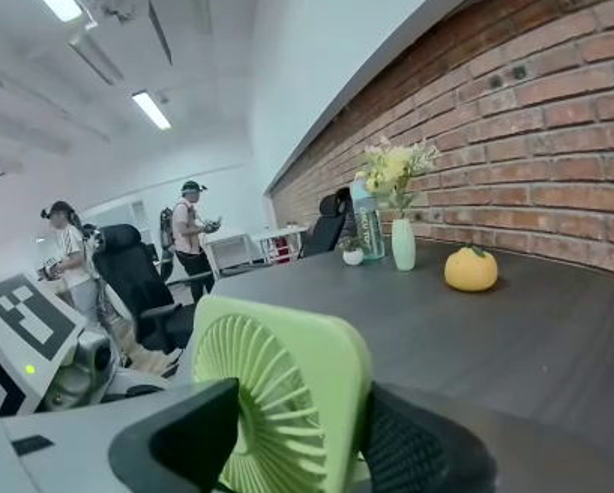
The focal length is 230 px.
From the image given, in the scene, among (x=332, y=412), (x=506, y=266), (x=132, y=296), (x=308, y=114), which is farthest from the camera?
(x=308, y=114)

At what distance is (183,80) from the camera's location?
267.2cm

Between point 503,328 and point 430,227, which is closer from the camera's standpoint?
point 503,328

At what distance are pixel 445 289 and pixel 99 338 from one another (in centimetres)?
50.6

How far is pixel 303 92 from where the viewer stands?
1297mm

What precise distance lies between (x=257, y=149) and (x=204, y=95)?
4.186 feet

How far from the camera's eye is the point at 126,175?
3.908 m

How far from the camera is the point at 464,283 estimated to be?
1.197 feet

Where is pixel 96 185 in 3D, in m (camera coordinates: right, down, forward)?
(-4.330, -1.386, 3.688)

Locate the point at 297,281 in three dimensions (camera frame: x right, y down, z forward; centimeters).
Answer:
(-2.6, 9.9, 63.4)

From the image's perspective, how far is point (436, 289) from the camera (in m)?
0.411

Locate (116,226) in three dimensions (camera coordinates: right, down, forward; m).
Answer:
(-1.229, -0.161, 1.222)

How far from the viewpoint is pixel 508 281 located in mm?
361

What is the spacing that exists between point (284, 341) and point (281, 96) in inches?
83.66

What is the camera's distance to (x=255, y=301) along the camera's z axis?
0.548 m

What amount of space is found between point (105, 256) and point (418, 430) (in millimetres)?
1565

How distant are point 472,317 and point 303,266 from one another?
569 millimetres

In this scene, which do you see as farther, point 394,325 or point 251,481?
point 394,325

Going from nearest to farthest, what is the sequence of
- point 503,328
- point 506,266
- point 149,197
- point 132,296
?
1. point 503,328
2. point 506,266
3. point 132,296
4. point 149,197

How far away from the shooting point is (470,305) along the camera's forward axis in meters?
0.322

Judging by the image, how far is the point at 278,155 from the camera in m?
2.391

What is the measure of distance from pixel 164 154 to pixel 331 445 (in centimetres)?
536.2

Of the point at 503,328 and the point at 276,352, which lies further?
the point at 503,328
